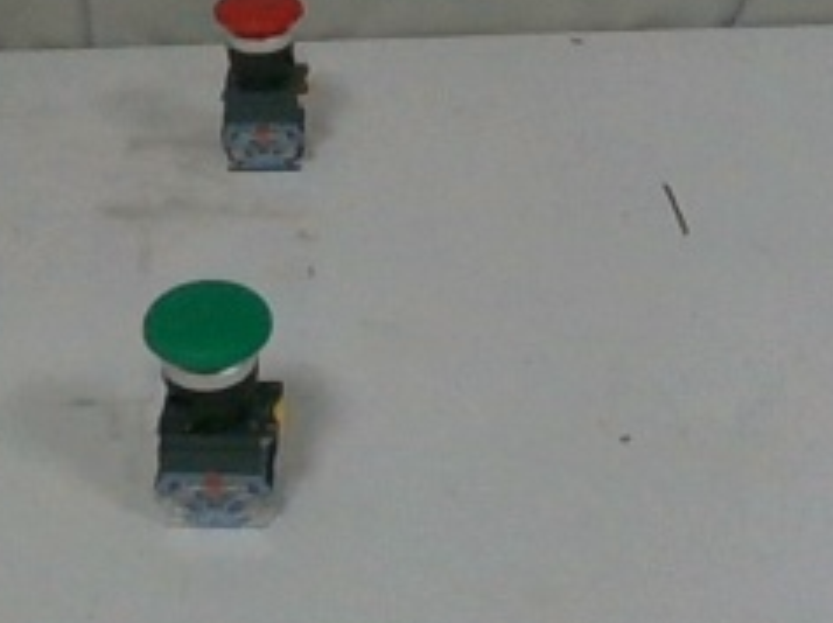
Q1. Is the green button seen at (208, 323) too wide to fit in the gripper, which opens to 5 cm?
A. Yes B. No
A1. B

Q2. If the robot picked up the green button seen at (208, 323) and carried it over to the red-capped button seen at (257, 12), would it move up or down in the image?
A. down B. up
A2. B

